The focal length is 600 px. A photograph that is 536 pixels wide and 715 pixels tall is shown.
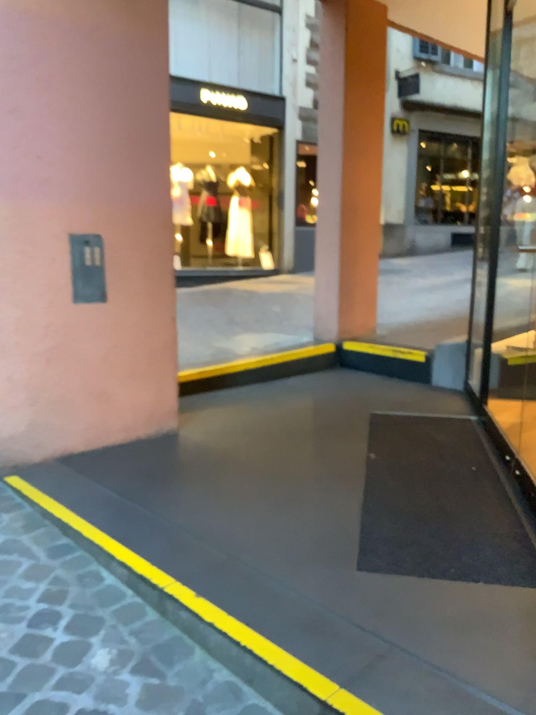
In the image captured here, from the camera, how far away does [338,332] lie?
499 centimetres

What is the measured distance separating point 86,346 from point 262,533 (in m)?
1.28

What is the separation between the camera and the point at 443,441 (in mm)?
2961

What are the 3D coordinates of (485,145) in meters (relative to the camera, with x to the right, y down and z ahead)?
(1.18, -1.10, 3.24)

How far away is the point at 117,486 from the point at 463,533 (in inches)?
52.1

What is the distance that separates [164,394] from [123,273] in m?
0.64

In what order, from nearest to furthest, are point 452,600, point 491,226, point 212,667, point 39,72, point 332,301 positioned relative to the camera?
point 212,667, point 452,600, point 39,72, point 491,226, point 332,301

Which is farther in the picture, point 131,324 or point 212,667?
point 131,324

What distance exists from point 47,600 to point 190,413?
174 centimetres

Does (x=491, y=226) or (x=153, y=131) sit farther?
(x=491, y=226)

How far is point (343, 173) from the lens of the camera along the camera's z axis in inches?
190

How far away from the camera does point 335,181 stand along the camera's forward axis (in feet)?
16.1

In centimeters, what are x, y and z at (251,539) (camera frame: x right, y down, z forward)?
(-5, 62, 196)

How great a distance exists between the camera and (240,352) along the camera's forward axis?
4.83 m

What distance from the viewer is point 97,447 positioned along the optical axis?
112 inches

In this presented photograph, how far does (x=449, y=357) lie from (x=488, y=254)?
115cm

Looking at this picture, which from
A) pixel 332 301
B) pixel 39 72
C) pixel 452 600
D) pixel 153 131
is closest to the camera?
pixel 452 600

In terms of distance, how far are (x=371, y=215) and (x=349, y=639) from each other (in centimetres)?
397

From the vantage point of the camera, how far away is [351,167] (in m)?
4.82

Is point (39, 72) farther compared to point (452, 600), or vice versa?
point (39, 72)

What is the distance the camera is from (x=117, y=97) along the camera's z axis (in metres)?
2.70

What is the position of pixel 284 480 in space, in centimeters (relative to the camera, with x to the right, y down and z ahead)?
(7, 54, 246)

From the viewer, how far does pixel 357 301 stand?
196 inches
